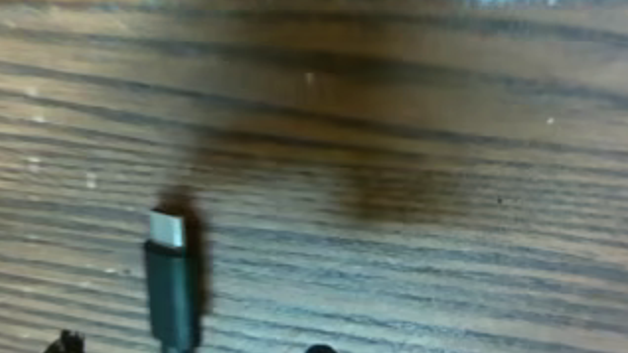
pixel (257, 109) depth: 11.8 cm.
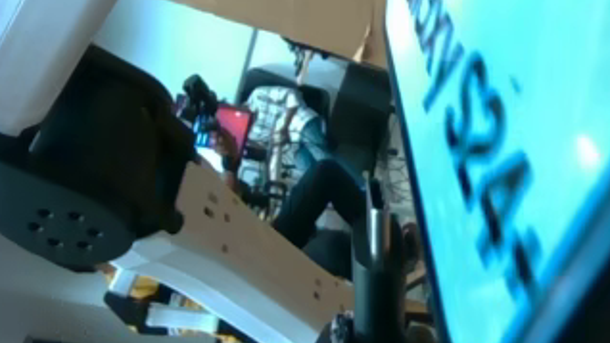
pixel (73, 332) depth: 474.2 cm.
